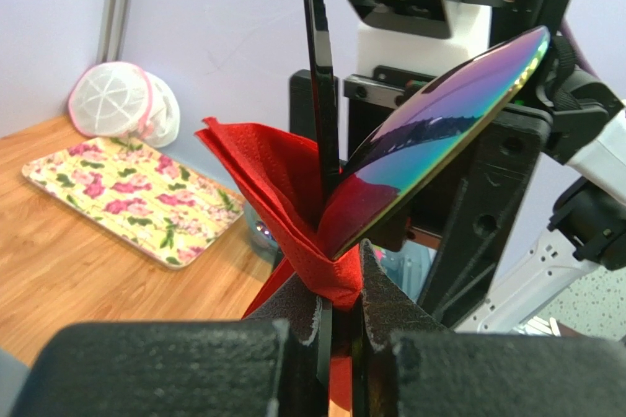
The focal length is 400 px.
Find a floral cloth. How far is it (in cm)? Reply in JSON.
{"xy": [151, 201], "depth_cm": 69.0}
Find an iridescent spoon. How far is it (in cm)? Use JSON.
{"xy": [429, 129], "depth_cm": 8.8}
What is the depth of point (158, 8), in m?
0.744
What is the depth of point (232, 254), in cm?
68.6
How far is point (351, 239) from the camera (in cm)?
9.0
